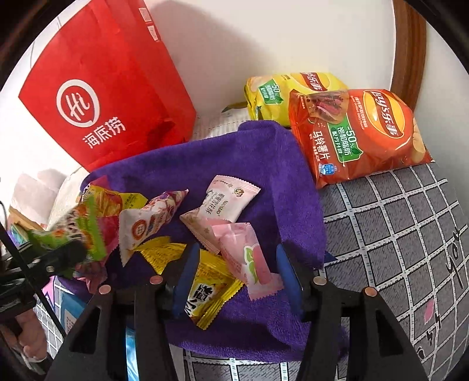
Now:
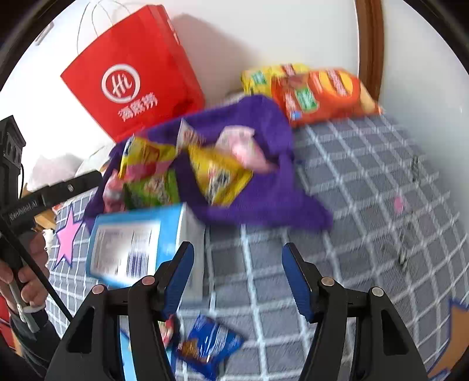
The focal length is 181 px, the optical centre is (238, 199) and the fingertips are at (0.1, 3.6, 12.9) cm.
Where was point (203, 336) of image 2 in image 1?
out of view
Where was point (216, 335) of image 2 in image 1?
out of view
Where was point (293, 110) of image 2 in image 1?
[325, 158]
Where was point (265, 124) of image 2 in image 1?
[278, 185]
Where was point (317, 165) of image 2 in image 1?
[350, 262]
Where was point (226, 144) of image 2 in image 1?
[214, 216]
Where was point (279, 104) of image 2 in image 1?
[301, 141]
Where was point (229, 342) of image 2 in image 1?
out of view
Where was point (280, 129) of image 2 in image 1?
[304, 216]
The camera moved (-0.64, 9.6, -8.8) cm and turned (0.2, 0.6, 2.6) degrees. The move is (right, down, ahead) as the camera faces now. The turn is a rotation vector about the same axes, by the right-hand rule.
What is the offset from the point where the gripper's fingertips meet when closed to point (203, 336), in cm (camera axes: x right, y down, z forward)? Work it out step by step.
Same point in image 1: out of view, so can't triangulate
Depth by eye ≈ 13.4 cm
Right of the camera ≈ -3.3 cm
Down from the camera ≈ 13.2 cm
From the fingertips = (right, down, depth) − fingertips = (-3.3, 13.2, 13.4) − (0.1, 3.6, 12.9) = (-3.4, 9.6, 0.5) cm
Between the fingers? no
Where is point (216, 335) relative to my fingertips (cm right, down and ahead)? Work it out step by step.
Same point in image 1: out of view, so can't triangulate
Depth by eye ≈ 13.6 cm
Right of the camera ≈ -2.1 cm
Down from the camera ≈ 13.0 cm
From the fingertips = (right, down, depth) − fingertips = (-2.1, 13.0, 13.6) − (0.1, 3.6, 12.9) = (-2.2, 9.4, 0.7) cm
Between the fingers? no
